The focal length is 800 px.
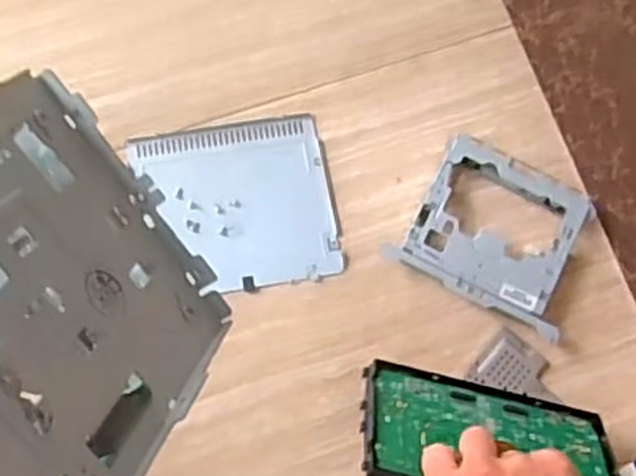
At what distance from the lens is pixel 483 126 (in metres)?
0.777

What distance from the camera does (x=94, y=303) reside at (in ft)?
0.789

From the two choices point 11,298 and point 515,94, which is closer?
point 11,298

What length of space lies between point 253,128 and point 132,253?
1.597ft

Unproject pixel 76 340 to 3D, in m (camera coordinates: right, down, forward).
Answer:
(-0.070, 0.030, 0.225)

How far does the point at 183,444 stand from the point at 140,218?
426mm

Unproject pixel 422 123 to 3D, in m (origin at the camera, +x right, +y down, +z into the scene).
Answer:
(0.095, -0.105, 0.771)

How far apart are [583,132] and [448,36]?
0.156 metres

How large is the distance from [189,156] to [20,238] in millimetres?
505

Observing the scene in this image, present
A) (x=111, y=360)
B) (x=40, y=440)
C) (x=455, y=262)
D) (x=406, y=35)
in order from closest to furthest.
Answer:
(x=40, y=440), (x=111, y=360), (x=455, y=262), (x=406, y=35)

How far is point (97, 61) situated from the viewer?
2.407 ft

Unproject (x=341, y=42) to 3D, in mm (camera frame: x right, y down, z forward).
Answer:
(20, -180, 772)

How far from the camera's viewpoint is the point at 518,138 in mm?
777

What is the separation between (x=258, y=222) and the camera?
722mm

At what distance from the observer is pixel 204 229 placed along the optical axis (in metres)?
0.712

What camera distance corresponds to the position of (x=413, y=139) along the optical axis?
766 millimetres

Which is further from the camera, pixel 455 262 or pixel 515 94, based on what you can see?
pixel 515 94

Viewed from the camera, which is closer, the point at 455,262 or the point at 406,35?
the point at 455,262

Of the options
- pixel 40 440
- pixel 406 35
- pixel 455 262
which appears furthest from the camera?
pixel 406 35

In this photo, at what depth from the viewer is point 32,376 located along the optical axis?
0.671ft

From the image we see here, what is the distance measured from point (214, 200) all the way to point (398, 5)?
256mm

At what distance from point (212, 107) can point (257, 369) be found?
24.3 cm

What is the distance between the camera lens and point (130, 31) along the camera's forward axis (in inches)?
29.34
